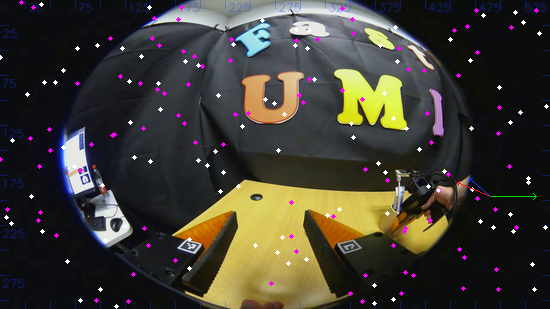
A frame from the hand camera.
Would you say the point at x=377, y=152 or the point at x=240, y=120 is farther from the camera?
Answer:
The point at x=240, y=120
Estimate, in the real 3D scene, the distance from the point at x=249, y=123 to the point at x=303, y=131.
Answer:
0.262 m
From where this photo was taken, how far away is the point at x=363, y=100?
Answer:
0.459 m
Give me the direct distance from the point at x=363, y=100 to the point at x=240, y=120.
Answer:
0.599 m
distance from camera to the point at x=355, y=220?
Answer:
0.375 m
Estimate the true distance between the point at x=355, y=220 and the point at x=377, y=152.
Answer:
0.355 m
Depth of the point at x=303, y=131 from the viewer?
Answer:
0.583 m
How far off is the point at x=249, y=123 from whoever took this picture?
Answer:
0.638 m
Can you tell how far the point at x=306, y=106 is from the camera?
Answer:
0.557 m
